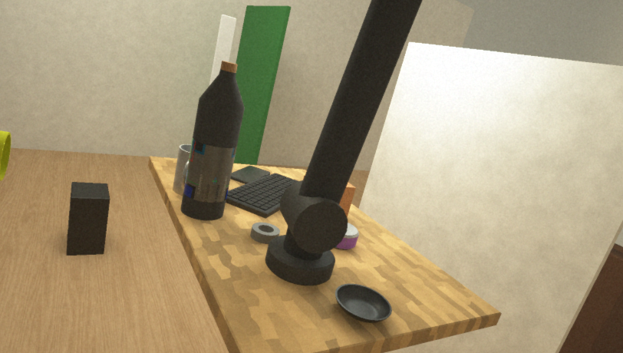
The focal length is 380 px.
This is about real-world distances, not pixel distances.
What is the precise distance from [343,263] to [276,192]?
1.015 ft

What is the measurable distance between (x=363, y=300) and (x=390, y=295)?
0.228ft

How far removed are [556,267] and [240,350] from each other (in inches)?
31.96

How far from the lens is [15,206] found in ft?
7.43

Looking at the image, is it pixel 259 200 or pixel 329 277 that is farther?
pixel 259 200

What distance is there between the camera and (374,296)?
63.4cm

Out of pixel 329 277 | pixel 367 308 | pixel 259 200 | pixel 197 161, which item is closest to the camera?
pixel 367 308

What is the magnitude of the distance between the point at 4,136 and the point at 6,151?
0.05m

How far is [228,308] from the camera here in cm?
53.6

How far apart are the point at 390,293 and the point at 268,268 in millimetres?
222

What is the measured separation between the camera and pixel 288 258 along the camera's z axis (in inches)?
25.10

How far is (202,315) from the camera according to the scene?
1783 millimetres

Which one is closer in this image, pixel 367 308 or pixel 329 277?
pixel 367 308

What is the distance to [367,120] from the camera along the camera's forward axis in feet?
1.96

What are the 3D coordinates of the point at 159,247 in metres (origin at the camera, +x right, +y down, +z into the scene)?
(-0.886, 0.412, 2.233)

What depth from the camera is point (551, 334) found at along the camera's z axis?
0.92m

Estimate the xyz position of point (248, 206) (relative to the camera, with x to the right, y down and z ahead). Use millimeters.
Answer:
(-143, 68, 866)

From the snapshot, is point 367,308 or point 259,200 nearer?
point 367,308

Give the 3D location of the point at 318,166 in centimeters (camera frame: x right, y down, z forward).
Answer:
(1.1, -1.5, 61.4)

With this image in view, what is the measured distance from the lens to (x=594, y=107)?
2.876 feet

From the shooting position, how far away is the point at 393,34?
0.56 m

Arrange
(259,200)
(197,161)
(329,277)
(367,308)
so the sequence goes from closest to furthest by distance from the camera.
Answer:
(367,308)
(329,277)
(197,161)
(259,200)

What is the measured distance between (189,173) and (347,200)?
0.40 metres
